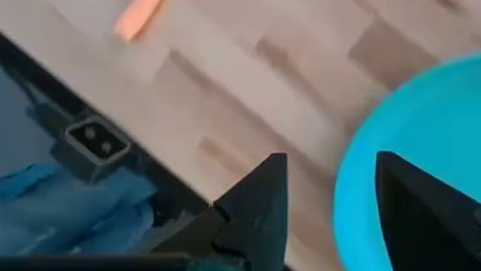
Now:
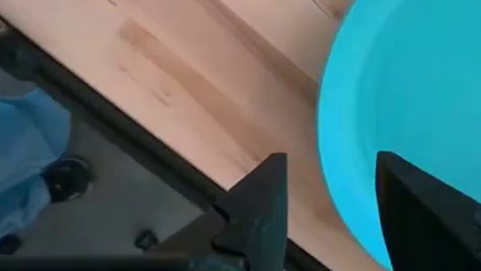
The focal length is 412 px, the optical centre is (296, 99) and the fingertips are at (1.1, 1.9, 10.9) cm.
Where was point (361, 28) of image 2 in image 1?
[371, 139]
